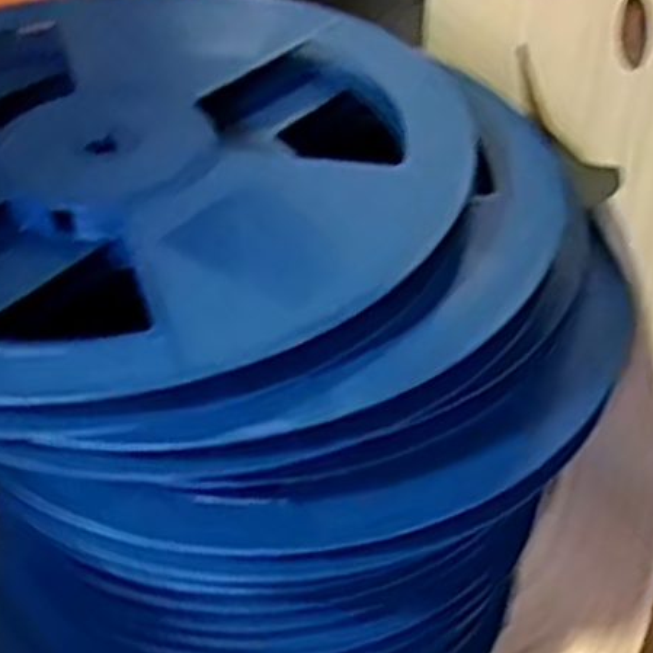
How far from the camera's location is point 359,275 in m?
0.427

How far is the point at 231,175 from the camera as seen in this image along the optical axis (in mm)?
463

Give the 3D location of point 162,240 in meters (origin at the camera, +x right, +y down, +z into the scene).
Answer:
(-0.065, -0.034, 0.432)

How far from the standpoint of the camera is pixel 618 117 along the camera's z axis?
1.678ft

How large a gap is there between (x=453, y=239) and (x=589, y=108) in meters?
0.132

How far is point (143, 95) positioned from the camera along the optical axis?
0.518 m

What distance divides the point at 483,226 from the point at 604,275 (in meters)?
0.089

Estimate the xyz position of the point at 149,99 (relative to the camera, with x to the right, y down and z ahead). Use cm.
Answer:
(-8.3, -10.6, 51.4)

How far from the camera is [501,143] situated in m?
0.511

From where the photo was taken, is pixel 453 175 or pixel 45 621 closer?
pixel 453 175

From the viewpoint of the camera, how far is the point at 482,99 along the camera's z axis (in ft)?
1.751

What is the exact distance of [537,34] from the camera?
585 mm

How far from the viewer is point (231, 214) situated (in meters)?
0.444

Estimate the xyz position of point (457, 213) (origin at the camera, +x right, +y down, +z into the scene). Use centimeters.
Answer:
(5.5, -4.7, 45.8)

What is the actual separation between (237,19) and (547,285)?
0.221 m

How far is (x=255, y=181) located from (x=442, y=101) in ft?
0.333

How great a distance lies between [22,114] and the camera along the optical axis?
512 millimetres

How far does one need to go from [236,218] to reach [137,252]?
4.3 centimetres

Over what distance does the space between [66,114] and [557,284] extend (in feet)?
0.788
